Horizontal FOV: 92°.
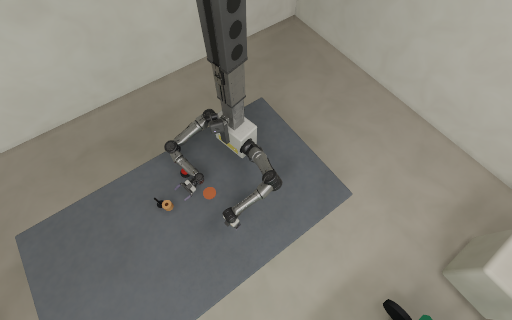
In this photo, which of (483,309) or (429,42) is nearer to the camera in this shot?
(483,309)

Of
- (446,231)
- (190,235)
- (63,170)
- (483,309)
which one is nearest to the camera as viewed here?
(190,235)

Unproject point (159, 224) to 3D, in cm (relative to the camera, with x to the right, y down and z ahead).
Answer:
(-70.4, 47.1, 181.9)

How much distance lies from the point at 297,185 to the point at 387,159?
168.3 cm

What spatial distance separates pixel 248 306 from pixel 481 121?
3.18m

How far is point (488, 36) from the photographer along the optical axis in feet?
7.68

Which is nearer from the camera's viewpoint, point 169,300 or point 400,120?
point 169,300

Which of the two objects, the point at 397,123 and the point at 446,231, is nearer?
the point at 446,231

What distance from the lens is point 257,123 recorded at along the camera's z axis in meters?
2.23

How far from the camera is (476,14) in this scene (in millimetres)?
2329

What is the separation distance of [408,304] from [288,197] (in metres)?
1.66

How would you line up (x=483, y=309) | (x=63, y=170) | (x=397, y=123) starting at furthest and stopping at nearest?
(x=397, y=123), (x=63, y=170), (x=483, y=309)

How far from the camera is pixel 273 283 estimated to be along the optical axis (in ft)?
7.93

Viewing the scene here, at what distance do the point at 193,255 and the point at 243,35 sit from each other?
141.5 centimetres

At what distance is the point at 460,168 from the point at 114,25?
431.9 cm

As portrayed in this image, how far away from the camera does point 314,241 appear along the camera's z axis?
2.60 m

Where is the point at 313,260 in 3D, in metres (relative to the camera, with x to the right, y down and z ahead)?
(0.580, 1.014, 2.515)

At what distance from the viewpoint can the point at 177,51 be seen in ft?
11.29

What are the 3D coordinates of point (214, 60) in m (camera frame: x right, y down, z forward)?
(-0.209, -0.500, 1.253)

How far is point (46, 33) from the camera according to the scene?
242.0 cm

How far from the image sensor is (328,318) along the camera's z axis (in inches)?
90.28

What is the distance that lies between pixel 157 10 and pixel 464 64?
3419mm

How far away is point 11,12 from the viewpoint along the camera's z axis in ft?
7.10
